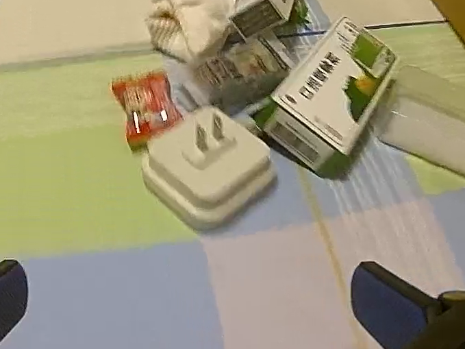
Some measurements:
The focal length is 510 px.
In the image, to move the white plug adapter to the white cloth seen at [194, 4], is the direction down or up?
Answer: up
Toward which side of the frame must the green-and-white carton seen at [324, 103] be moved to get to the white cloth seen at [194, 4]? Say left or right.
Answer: left
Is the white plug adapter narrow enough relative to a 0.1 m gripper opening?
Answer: Yes.
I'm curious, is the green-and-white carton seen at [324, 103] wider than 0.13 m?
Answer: No.
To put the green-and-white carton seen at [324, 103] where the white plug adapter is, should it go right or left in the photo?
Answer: left
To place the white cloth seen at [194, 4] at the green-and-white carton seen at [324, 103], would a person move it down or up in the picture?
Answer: down
